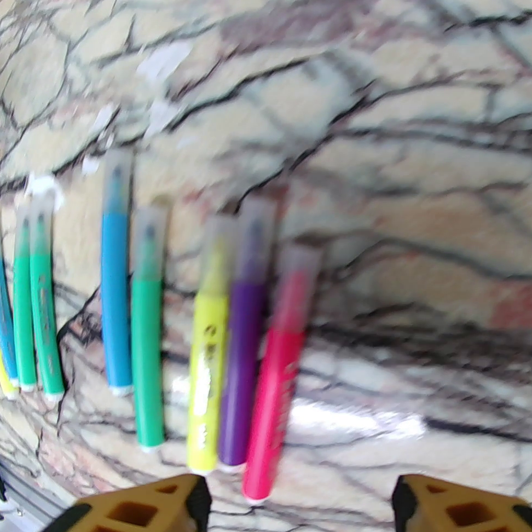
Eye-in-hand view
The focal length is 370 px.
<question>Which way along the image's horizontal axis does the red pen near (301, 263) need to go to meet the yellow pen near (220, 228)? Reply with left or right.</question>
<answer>left</answer>
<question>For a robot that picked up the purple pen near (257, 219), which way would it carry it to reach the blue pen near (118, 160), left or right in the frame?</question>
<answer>left</answer>
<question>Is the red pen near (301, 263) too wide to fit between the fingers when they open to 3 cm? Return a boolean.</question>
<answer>false</answer>
